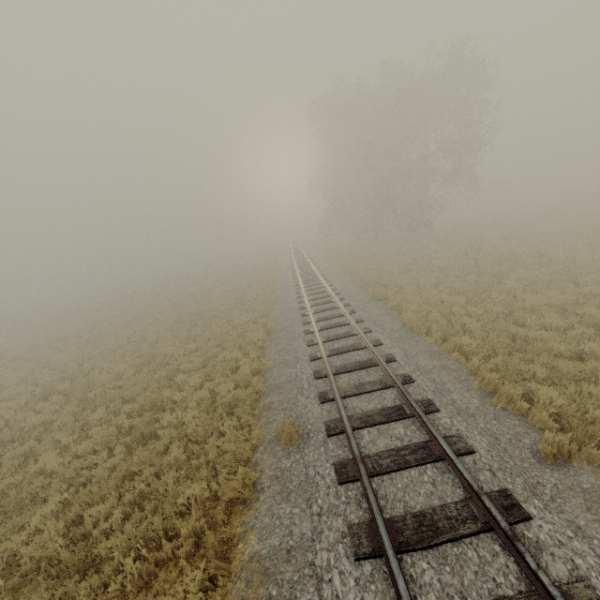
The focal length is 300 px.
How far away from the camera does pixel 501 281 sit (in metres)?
14.8

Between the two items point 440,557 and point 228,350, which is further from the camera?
point 228,350

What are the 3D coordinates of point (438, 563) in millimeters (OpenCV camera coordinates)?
(1784, 3405, 3871)

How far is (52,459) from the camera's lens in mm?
7953

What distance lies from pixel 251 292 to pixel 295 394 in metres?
16.7

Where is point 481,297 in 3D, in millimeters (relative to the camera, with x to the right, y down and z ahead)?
(7705, -100, 12742)

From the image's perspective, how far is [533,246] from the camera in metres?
18.2

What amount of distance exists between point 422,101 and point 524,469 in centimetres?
3278

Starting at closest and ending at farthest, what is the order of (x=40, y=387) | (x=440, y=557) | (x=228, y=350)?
1. (x=440, y=557)
2. (x=228, y=350)
3. (x=40, y=387)

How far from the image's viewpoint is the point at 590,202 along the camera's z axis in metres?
29.9

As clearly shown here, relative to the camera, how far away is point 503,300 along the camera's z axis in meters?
12.3

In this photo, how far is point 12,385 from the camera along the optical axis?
1538 centimetres

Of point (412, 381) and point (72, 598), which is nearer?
point (72, 598)

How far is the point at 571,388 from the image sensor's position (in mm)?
6363

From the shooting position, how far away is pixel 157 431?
28.5ft

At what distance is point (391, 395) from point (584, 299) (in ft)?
29.0

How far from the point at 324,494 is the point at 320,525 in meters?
0.50

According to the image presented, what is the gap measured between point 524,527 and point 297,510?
3.32 m

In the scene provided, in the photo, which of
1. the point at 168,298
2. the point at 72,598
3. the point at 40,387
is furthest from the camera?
the point at 168,298

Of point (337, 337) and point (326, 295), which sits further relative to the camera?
point (326, 295)

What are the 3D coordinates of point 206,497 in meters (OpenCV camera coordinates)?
(-1.87, 3.96, 6.02)

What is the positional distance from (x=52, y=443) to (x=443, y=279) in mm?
18025
